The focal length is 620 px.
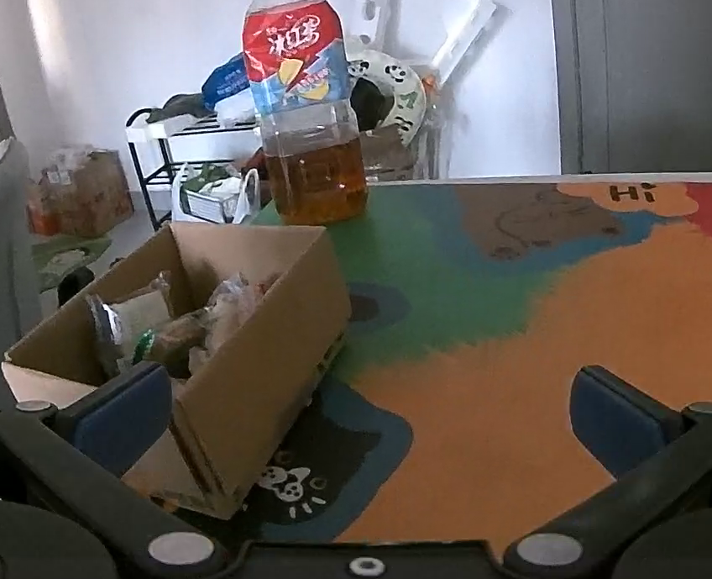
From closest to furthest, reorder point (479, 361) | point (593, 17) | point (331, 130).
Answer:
point (479, 361) < point (331, 130) < point (593, 17)

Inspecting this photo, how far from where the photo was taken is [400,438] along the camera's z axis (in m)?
0.403

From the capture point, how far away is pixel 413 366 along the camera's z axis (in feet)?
1.518

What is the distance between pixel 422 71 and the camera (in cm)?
188.6

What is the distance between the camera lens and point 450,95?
206.1 cm

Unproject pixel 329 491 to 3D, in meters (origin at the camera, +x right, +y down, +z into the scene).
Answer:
(-0.016, 0.125, 0.374)

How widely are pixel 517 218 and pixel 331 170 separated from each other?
8.06 inches

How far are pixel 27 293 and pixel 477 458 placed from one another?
60.1 centimetres

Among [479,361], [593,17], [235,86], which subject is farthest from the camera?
[235,86]

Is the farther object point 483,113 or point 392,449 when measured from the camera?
point 483,113

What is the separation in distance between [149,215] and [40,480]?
2.599m

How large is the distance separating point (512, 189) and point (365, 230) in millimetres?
179

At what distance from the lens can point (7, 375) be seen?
0.358 meters

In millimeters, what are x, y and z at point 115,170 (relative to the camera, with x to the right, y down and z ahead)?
(-1087, -518, 2646)

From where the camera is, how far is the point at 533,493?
344 mm

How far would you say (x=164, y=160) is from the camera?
2.528m

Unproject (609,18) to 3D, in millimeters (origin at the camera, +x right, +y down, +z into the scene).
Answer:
(814, -848, 1753)

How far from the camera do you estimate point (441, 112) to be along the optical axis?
2098 mm

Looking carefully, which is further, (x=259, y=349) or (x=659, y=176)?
(x=659, y=176)

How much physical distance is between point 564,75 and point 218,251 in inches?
68.57

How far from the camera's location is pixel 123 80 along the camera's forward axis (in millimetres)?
2425

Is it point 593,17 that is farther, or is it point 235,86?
point 235,86

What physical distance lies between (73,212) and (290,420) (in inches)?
99.92
